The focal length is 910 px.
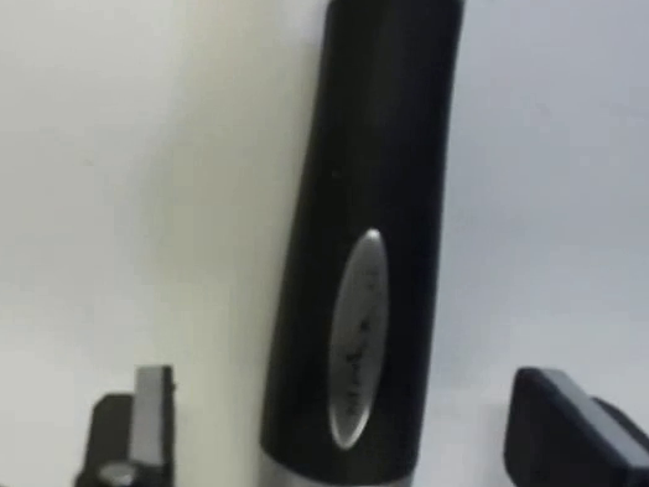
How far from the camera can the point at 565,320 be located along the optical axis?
196 millimetres

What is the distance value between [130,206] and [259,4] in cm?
5.0

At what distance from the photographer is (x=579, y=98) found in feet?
0.652

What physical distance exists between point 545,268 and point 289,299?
0.189ft

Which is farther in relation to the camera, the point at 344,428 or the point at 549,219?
the point at 549,219

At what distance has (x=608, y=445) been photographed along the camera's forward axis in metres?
0.144

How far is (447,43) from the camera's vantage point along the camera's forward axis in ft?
0.558

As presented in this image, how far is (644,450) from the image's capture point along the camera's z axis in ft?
0.474

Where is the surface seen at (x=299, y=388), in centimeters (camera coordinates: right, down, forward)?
(-0.5, 2.6, 16.6)

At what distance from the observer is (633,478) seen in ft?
0.448

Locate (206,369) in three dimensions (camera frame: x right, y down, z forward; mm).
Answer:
(-25, 27, 188)

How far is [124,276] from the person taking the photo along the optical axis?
188mm

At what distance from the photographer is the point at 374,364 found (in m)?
0.163

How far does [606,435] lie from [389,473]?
1.53 inches

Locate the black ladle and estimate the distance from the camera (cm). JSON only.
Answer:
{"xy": [378, 167], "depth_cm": 16.4}

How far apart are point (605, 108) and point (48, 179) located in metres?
0.115

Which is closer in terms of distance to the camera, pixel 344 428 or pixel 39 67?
pixel 344 428

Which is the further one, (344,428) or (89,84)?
(89,84)
